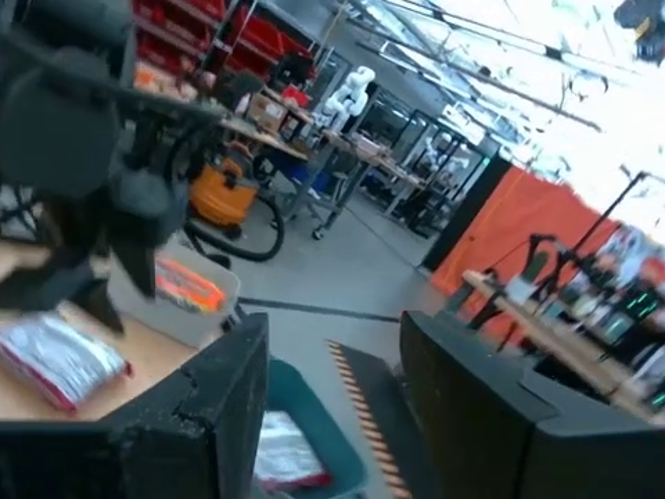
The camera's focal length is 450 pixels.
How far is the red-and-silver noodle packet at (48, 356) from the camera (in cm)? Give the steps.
Physical size ≈ 7.5 cm
Endpoints: (29, 383), (71, 326)
Size in pixels = sqrt((71 - 29)^2 + (383 - 326)^2) = 71 px
Distance = focal length * physical size / size in pixels = 450 * 7.5 / 71 = 47.5 cm
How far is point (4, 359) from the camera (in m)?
0.466
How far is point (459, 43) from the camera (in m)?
5.238
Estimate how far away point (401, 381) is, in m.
2.894
